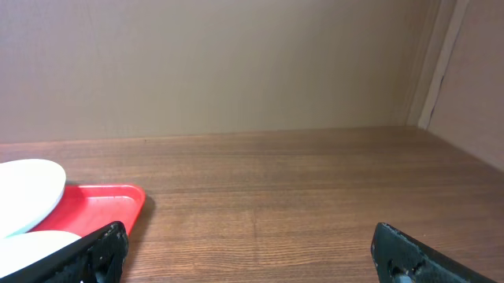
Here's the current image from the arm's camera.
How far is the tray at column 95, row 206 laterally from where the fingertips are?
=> 23.3 cm left
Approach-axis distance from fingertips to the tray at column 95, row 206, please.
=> About 23.2 cm
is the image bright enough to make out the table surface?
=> Yes, the lighting is good enough to see the wood grain.
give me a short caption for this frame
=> Mostly empty wooden tabletop by a wall
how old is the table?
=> Can't tell the table's age from a photo.
